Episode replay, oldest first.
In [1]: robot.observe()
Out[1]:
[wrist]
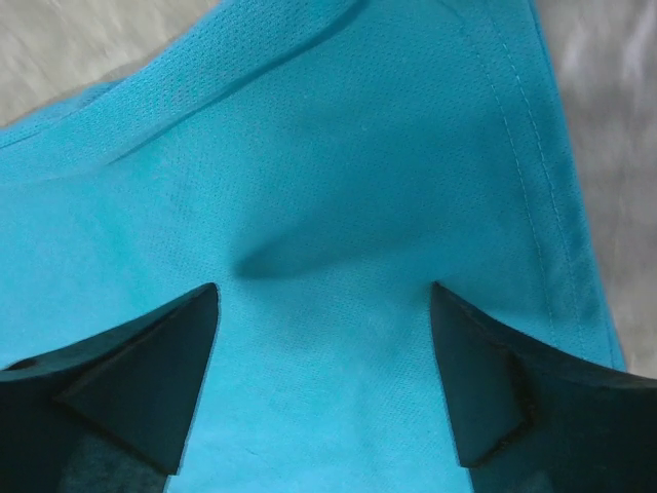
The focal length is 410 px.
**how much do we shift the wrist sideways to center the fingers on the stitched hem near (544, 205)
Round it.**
7cm right

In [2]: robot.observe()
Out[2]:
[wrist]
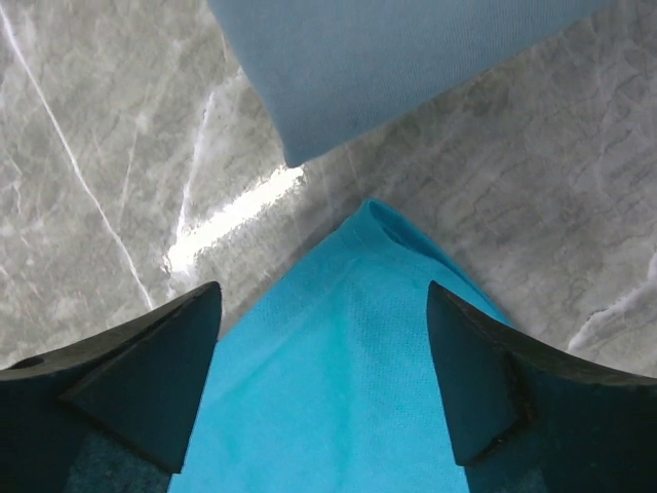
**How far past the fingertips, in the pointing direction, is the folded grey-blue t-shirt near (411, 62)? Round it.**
2cm

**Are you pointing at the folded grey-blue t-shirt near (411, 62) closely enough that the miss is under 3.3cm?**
no

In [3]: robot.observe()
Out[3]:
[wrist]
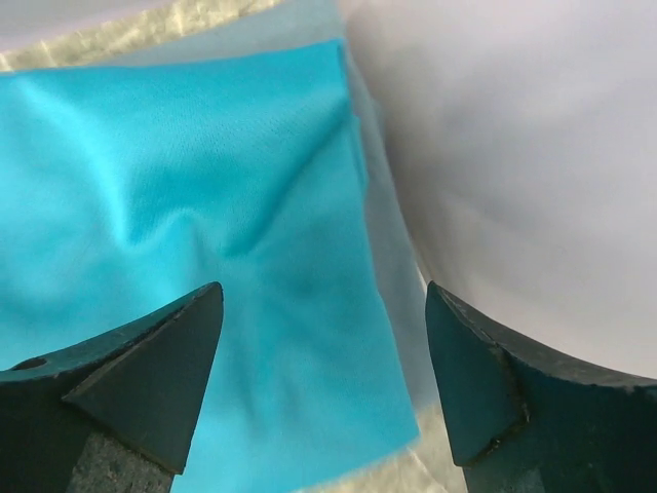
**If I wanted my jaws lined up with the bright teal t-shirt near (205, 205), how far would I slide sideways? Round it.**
5cm left

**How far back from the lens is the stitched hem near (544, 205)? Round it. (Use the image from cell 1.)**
13cm

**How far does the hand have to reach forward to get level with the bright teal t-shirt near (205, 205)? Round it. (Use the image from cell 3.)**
4cm

